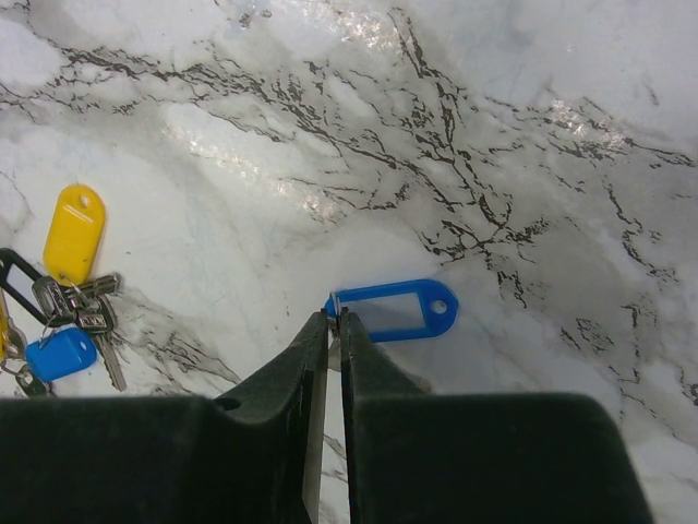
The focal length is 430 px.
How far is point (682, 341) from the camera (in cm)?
12.9
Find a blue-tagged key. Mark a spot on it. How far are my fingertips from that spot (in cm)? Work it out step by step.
Where the fingertips would meet: pixel (334, 321), depth: about 14.9 cm
Blue-tagged key: pixel (69, 352), depth: about 21.1 cm
Ahead = object depth - fingertip depth = 21.1 - 14.9 = 6.2 cm
Right of the fingertips: about -13.5 cm
Down from the fingertips: about 2.4 cm
Distance = sqrt(ahead^2 + right^2 + down^2) = sqrt(6.2^2 + (-13.5)^2 + 2.4^2) = 15.0 cm
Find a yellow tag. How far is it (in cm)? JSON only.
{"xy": [79, 215], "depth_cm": 18.0}
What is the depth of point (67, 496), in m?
0.03
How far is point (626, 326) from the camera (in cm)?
13.2
